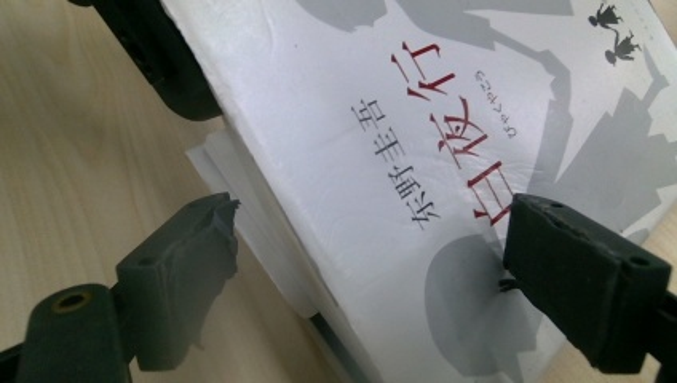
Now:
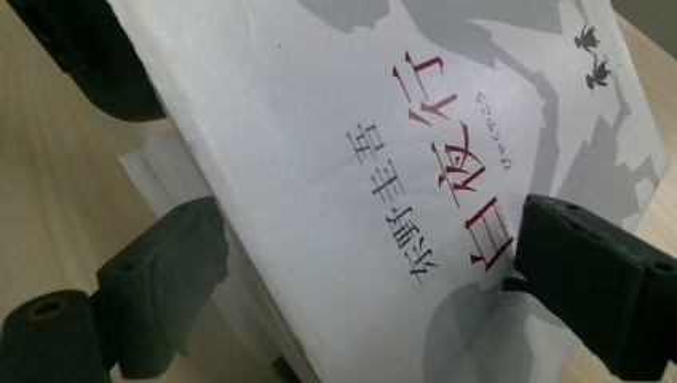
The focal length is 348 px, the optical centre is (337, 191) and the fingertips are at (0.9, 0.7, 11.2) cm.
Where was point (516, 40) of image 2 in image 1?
[518, 25]
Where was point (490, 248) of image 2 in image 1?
[495, 205]
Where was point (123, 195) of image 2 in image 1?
[189, 180]
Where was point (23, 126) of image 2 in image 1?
[116, 131]
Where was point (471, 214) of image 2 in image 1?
[473, 175]
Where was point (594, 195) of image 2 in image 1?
[621, 165]
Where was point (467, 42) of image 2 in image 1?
[463, 30]
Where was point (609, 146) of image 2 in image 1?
[639, 117]
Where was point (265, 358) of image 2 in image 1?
[305, 312]
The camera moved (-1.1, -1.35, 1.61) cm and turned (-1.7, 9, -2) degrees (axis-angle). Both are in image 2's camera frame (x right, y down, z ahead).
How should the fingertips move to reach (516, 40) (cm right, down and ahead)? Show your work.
In image 1: (518, 25)
Lens distortion: small
Without the rotation = (518, 25) rotated by (1.7, -9, 2) degrees = (461, 29)
Shift in x = 461 - 516 = -55 px
Pixels from centre = 461 - 337 = 124 px
Depth = (focal length * move right - pixels from centre * move ahead) / shift = (348 * (-1.1) - 124 * 1.61) / (-55) = (-382.8 - 199.64) / (-55) = -582.44 / (-55) = 10.6 cm
Right of the camera = (x - centre x) * depth / focal length = (516 - 337) * 10.6 / 348 = 5.5 cm
Down from the camera = (y - centre y) * depth / focal length = (40 - 191) * 10.6 / 348 = -4.6 cm
Offset = (right, down, depth) - fingertips = (5.5, -4.6, 10.6) - (0.9, 0.7, 11.2) = (4.6, -5.3, -0.6) cm
Would the fingertips close on that exact spot? no
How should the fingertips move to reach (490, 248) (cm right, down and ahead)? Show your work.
In image 1: (495, 205)
Lens distortion: small
Without the rotation = (495, 205) rotated by (1.7, -9, 2) degrees = (433, 198)
Shift in x = 433 - 490 = -57 px
Pixels from centre = 433 - 337 = 96 px
Depth = (focal length * move right - pixels from centre * move ahead) / shift = (348 * (-1.1) - 96 * 1.61) / (-57) = (-382.8 - 154.56) / (-57) = -537.36 / (-57) = 9.4 cm
Right of the camera = (x - centre x) * depth / focal length = (490 - 337) * 9.4 / 348 = 4.1 cm
Down from the camera = (y - centre y) * depth / focal length = (248 - 191) * 9.4 / 348 = 1.5 cm
Offset = (right, down, depth) - fingertips = (4.1, 1.5, 9.4) - (0.9, 0.7, 11.2) = (3.2, 0.8, -1.8) cm
Would the fingertips close on that exact spot? maybe
